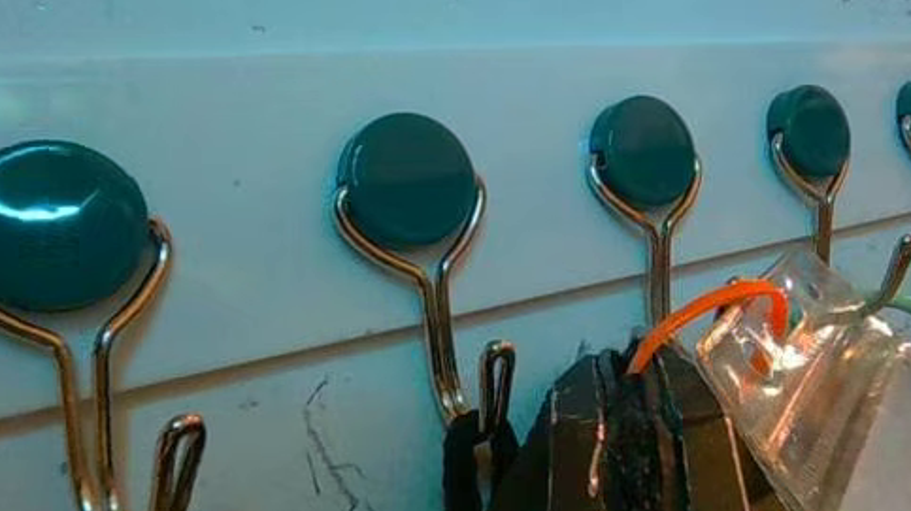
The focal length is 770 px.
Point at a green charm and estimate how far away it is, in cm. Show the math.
Pixel: (46, 217)
Opposite edges: (48, 140), (48, 310)
Size in the image = 310 - 140 = 170 px
True size ~ 1.9 cm
Distance = focal length * true size / size in the image = 770 * 1.9 / 170 = 8.6 cm
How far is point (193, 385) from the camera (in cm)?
9.3
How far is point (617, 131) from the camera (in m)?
0.133
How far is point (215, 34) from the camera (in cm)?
10.8
